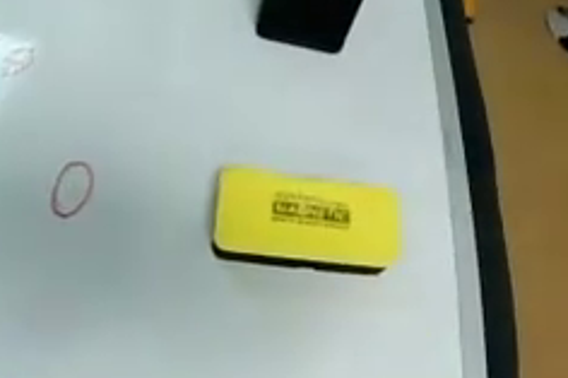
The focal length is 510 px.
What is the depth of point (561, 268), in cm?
136.6
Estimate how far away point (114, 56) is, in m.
0.331
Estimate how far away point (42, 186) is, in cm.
27.2
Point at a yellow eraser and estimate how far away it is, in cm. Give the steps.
Position in the image: (282, 220)
Edge pixels: (218, 210), (397, 230)
Span in pixels = √((397 - 218)² + (230 - 210)²) = 180 px
True span ≈ 10.6 cm
Distance from the camera = focal length · true span / span in pixels = 510 · 10.6 / 180 = 30.0 cm
